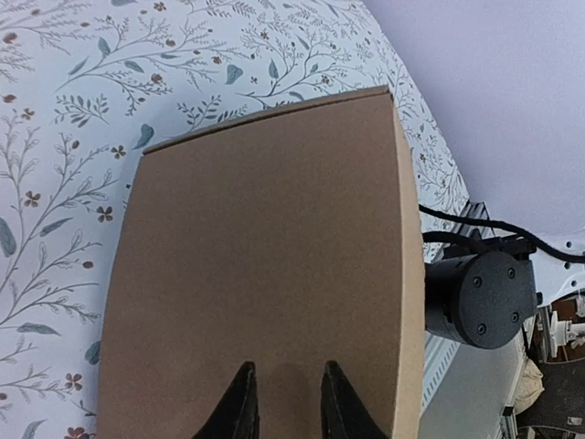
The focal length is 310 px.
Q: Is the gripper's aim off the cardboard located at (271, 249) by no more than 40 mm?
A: yes
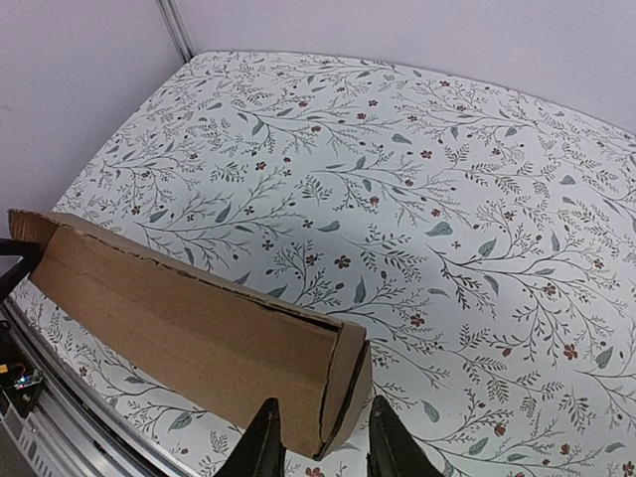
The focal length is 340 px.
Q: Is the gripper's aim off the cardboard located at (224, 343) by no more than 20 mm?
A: no
